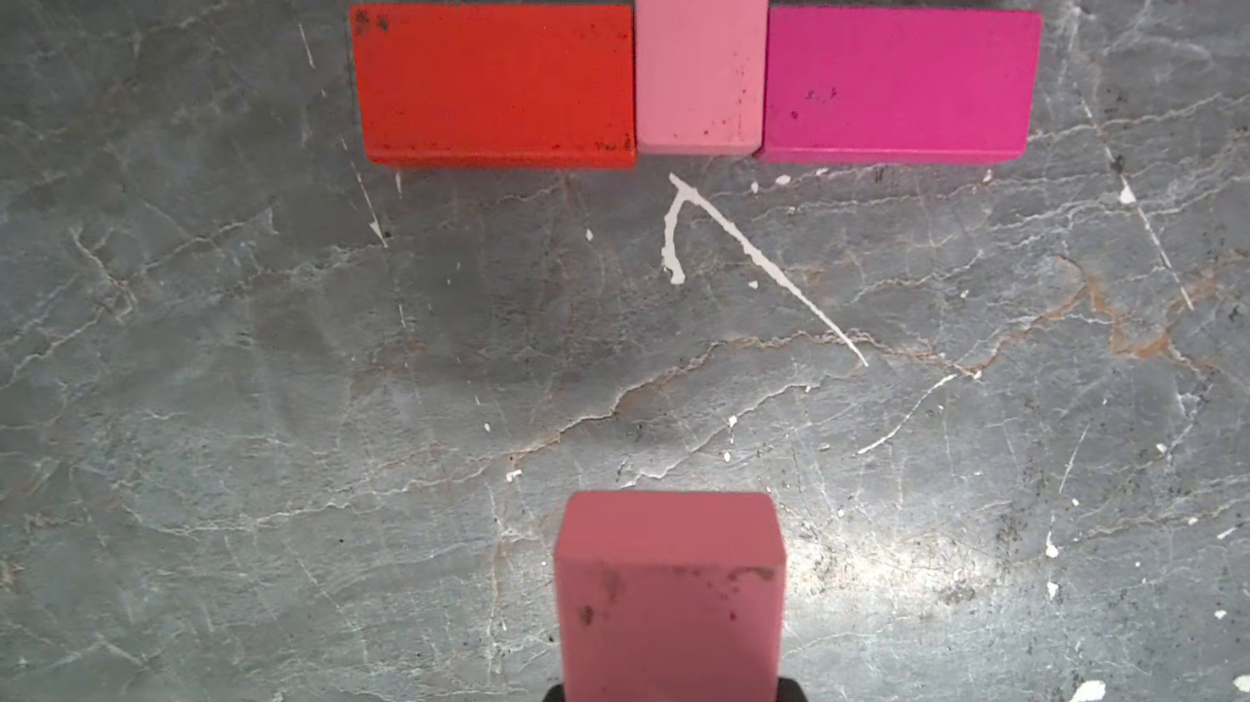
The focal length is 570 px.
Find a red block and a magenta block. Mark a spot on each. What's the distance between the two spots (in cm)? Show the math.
Red block: at (495, 81), depth ~ 12.4 cm
Magenta block: at (900, 85), depth ~ 12.6 cm
Difference in the image plane ~ 9.0 cm
Depth difference = 12.6 - 12.4 = 0.2 cm
Total distance = sqrt(difference in the image plane**2 + depth difference**2) = sqrt(9.0**2 + 0.2**2) = 9.0 cm
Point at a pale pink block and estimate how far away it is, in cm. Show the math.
Location: (702, 47)
Opposite edges: (635, 35), (767, 35)
Size in the image = 767 - 635 = 132 px
Physical size ~ 2.9 cm
Depth = focal length * physical size / size in the image = 570 * 2.9 / 132 = 12.5 cm
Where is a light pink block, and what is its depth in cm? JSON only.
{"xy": [668, 609], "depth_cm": 6.8}
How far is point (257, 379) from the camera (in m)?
0.150
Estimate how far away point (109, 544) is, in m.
0.160
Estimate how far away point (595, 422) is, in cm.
15.5
